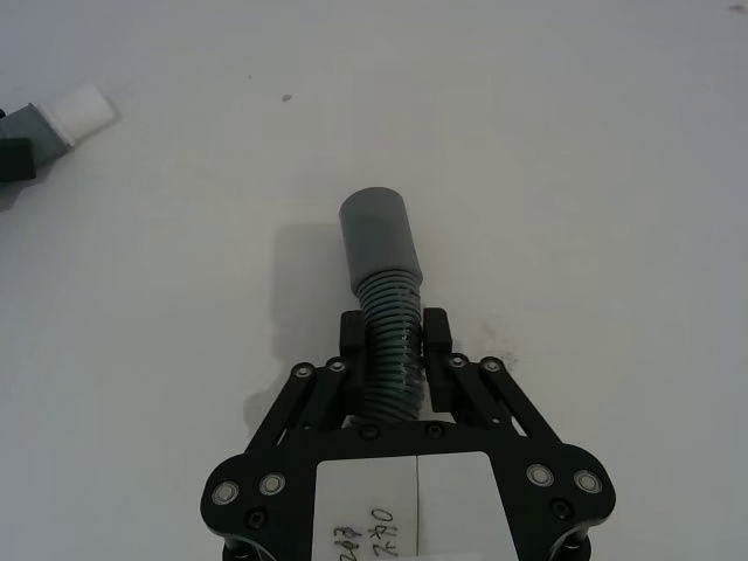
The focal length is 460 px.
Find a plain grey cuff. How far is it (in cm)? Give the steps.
Pixel: (375, 234)
Opposite edges: (344, 243), (410, 230)
Apparent span = √((410 − 344)² + (243 − 230)²) = 67 px
Real span ≈ 2.7 cm
Depth = focal length × real span ÷ apparent span = 460 × 2.7 ÷ 67 = 18.5 cm
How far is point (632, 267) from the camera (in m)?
0.187
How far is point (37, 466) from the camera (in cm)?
16.1
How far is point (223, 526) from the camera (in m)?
0.099
